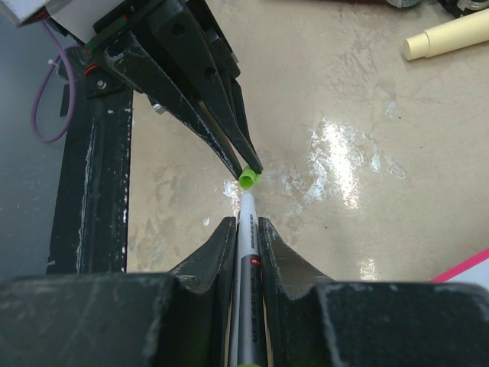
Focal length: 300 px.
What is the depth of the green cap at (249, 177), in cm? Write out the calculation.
Real span ≈ 1.5 cm
Opposite edges: (243, 188), (254, 171)
Span in the image = √((254 - 243)² + (188 - 171)²) = 20 px
Distance from the camera = focal length × real span / span in the image = 300 × 1.5 / 20 = 22.5 cm
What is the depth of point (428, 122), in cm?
33.0
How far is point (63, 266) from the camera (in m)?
0.38
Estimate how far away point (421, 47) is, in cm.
34.0
